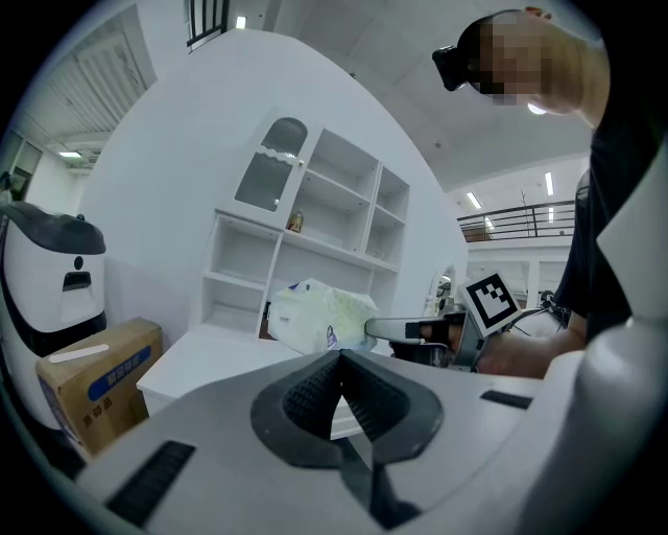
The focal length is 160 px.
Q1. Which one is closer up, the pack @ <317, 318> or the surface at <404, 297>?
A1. pack @ <317, 318>

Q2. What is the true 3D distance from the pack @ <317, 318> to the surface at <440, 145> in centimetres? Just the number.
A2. 580

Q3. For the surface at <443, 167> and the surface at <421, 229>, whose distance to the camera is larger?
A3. surface at <443, 167>

